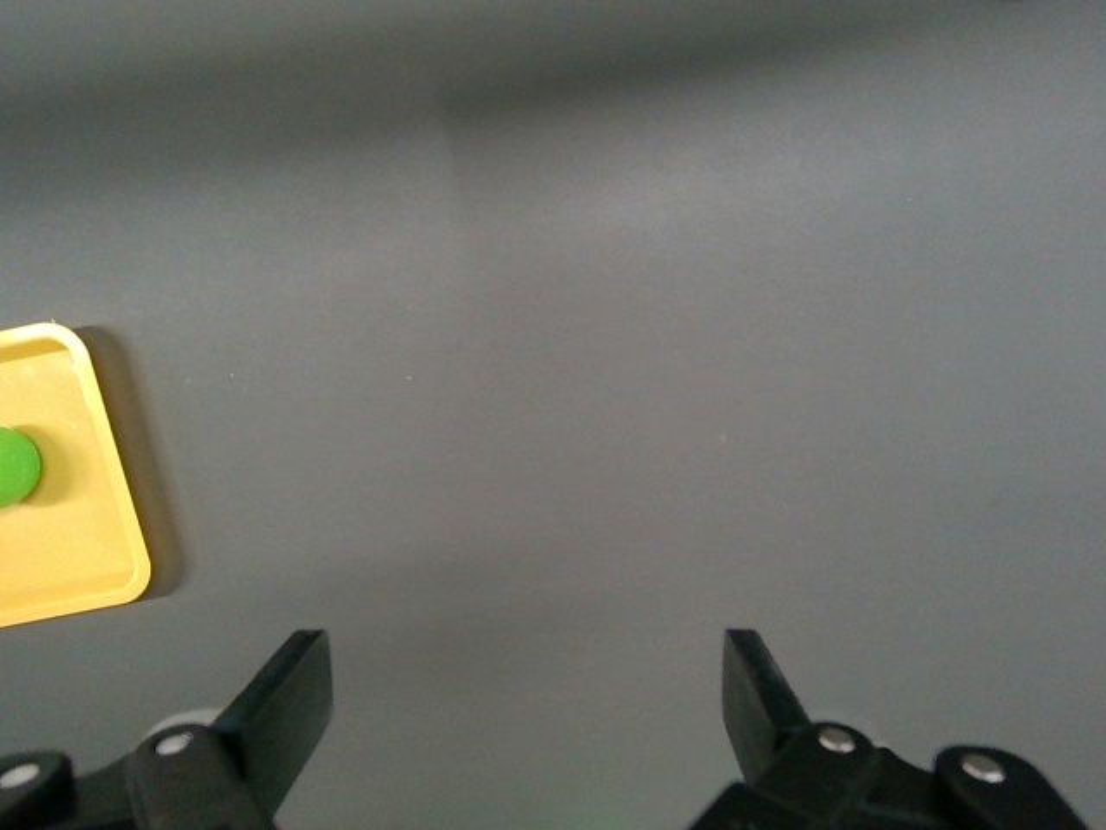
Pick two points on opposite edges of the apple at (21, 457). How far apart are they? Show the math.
Actual size ≈ 6.2 cm
Endpoints: (21, 433), (21, 500)
Size in the image = 500 - 433 = 67 px
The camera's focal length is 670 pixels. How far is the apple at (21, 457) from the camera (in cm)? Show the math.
Distance = focal length * actual size / size in the image = 670 * 6.2 / 67 = 62.0 cm
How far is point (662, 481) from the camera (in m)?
0.617
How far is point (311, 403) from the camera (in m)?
0.617
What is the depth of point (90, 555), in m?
0.644
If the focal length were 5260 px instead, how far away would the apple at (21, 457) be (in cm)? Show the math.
Distance = focal length * actual size / size in the image = 5260 * 6.2 / 67 = 486.7 cm
